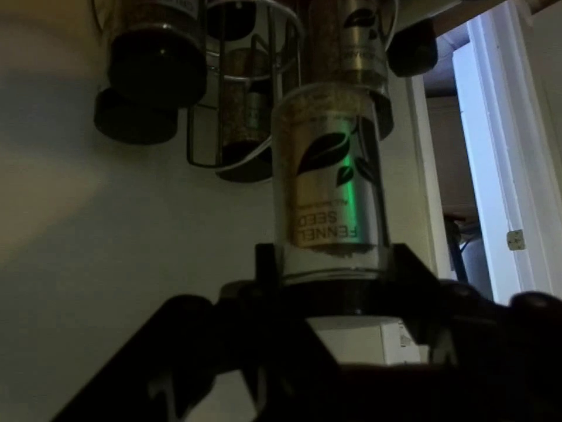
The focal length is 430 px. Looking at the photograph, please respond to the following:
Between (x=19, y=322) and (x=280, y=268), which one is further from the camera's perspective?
(x=19, y=322)

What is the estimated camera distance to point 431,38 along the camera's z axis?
1.565 ft

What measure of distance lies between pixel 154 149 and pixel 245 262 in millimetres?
112

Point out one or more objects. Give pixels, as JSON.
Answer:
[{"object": "glass jar", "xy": [332, 176]}]

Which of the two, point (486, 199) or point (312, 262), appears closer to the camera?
point (312, 262)

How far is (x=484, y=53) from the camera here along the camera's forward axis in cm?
139.9

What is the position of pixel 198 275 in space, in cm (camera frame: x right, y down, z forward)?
(-6.0, 4.6, 30.7)

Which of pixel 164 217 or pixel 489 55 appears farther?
pixel 489 55

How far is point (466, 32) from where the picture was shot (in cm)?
160.4

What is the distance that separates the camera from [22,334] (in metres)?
0.223

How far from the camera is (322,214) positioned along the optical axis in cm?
14.3

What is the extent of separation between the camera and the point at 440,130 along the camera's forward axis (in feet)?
6.329

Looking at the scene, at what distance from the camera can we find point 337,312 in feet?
0.440

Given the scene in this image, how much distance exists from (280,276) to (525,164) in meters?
1.302

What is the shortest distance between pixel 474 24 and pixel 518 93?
0.314 meters

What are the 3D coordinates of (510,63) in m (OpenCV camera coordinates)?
(0.690, -0.445, 1.346)

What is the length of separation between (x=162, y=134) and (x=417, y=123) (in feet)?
1.563

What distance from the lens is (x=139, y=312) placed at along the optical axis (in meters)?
0.269
